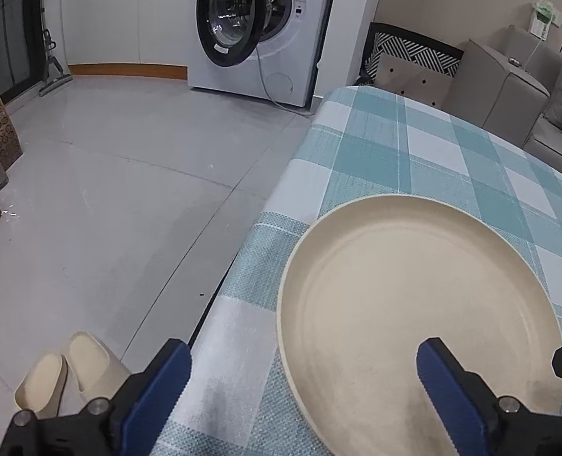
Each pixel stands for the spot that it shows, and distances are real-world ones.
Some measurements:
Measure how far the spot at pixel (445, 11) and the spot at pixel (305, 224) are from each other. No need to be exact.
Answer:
1.70 metres
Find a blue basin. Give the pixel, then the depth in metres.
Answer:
I can't see the blue basin here.
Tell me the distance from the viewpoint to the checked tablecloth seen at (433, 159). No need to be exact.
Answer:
0.31 metres
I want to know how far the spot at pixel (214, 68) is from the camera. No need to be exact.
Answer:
1.27 metres
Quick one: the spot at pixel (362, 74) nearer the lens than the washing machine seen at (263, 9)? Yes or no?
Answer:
no
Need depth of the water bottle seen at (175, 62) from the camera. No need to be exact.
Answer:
I can't tell, because I don't see any water bottle.
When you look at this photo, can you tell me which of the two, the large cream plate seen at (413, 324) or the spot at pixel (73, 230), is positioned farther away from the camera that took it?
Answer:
the spot at pixel (73, 230)
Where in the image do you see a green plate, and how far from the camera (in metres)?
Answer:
This photo doesn't show any green plate.
